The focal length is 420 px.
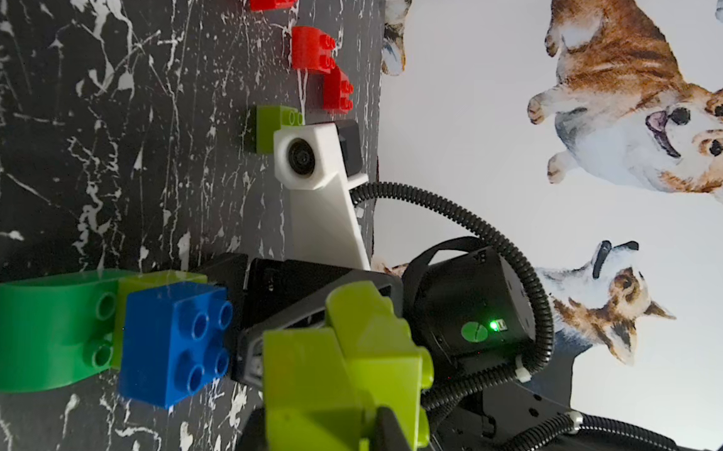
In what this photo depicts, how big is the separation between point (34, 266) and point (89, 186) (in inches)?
1.36

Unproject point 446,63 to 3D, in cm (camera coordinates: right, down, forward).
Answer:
(15.0, -27.9, 76.6)

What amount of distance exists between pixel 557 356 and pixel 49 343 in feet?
2.462

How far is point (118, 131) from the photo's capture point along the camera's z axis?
6.61 inches

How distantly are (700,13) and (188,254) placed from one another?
832mm

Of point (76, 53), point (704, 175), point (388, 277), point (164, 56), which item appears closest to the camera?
point (76, 53)

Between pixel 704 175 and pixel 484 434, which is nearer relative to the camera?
pixel 484 434

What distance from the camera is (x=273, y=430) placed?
8.4cm

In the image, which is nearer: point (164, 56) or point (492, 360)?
point (164, 56)

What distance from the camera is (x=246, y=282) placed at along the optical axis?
24.5 cm

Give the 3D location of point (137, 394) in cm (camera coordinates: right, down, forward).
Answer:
(-7.2, 5.0, 13.1)

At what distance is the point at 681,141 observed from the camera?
692mm

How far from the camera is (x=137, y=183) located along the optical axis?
0.598 ft

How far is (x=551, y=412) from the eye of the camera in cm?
30.8

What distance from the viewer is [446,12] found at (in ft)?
2.511

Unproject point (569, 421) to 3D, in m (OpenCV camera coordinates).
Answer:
(0.142, 0.126, 0.320)

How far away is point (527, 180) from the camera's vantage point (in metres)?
0.741

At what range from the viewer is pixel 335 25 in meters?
0.442

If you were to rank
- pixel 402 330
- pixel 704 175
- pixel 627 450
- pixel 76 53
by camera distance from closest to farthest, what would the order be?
pixel 402 330 → pixel 76 53 → pixel 627 450 → pixel 704 175

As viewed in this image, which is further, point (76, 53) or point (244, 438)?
point (76, 53)

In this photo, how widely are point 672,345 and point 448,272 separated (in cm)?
60.9

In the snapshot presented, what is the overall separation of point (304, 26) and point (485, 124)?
0.494 m

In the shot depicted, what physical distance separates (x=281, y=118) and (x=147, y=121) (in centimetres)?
11.1
